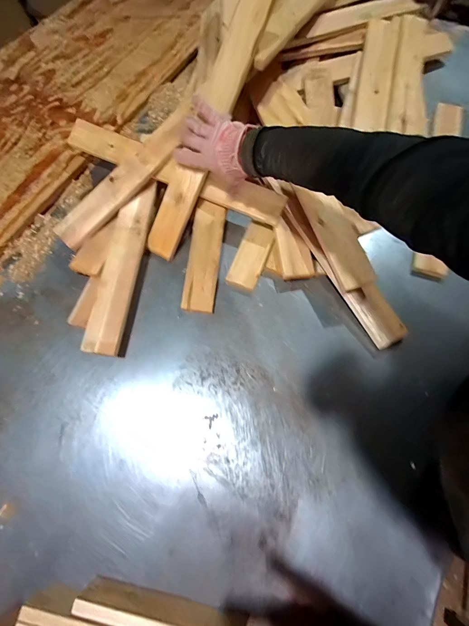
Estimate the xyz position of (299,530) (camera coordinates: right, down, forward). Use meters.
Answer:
(0.096, 0.323, 0.419)

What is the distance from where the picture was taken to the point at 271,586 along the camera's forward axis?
1.296 ft

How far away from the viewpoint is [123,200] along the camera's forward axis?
0.565m

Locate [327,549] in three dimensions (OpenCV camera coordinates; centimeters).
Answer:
(13.5, 34.1, 40.8)

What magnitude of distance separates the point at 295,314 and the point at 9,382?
0.528 meters

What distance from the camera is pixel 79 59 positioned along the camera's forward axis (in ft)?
2.615

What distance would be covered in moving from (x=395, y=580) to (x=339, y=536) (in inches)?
3.41

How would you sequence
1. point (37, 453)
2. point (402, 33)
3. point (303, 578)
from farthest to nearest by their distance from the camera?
point (402, 33), point (37, 453), point (303, 578)

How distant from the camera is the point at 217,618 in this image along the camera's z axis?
14.39 inches

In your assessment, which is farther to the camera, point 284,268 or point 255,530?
point 284,268

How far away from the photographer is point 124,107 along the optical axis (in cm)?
71.2

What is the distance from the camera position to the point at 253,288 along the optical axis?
54.8cm

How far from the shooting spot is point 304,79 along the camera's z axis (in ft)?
2.131

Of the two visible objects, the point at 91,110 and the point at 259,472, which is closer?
the point at 259,472

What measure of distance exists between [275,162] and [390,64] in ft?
1.770

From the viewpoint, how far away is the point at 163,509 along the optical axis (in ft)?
1.420

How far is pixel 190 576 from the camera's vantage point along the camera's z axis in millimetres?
400

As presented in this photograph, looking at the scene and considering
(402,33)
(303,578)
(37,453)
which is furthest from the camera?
(402,33)

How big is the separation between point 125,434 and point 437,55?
1.143 m

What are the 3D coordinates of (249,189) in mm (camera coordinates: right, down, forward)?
(30, -245, 559)

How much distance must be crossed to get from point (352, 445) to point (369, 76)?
768mm

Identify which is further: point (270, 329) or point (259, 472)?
point (270, 329)

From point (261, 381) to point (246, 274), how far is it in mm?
207
